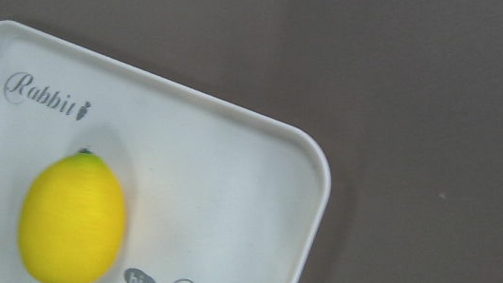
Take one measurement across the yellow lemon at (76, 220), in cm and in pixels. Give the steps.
Physical span ≈ 6.7 cm
Edge pixels: (25, 200), (122, 239)
Apparent span = √((122 − 25)² + (239 − 200)²) = 105 px
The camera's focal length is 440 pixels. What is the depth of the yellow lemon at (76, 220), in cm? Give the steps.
Depth = focal length × physical span / apparent span = 440 × 6.7 / 105 = 28.1 cm
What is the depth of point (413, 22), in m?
0.254
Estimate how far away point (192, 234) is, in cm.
29.5
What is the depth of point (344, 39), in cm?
26.6
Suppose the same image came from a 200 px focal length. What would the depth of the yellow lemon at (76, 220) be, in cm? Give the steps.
Depth = focal length × physical span / apparent span = 200 × 6.7 / 105 = 12.8 cm
